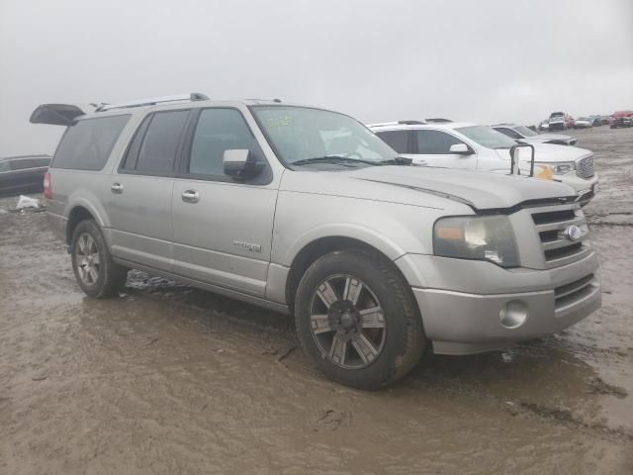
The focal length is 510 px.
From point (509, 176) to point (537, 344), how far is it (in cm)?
122

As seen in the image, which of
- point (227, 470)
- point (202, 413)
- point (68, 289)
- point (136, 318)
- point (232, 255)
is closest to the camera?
point (227, 470)

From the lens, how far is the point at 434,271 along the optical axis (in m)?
2.73

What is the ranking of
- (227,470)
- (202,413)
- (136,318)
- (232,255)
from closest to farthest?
(227,470) < (202,413) < (232,255) < (136,318)

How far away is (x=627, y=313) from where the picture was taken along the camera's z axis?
419 cm

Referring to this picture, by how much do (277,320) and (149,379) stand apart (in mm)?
1330

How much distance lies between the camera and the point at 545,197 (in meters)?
3.04

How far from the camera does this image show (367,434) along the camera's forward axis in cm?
263

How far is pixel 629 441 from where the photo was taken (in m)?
2.44

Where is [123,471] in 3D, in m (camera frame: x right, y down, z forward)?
(-0.91, 1.10, 2.40)

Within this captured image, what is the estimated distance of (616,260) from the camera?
19.2 ft

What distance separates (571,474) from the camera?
224 cm

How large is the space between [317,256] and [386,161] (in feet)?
3.84

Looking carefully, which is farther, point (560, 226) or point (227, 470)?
point (560, 226)

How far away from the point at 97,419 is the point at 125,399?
237mm

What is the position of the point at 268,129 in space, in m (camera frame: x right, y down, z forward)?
(-0.35, -0.79, 3.75)

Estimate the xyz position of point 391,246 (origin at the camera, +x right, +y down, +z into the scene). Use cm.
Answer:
(41, 5, 284)

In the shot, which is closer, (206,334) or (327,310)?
(327,310)

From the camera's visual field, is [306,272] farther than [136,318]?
No

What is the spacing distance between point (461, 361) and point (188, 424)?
5.94 feet

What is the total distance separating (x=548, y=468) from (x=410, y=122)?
25.6 feet

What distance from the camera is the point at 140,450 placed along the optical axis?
101 inches

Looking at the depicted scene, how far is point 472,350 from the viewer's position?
281 centimetres
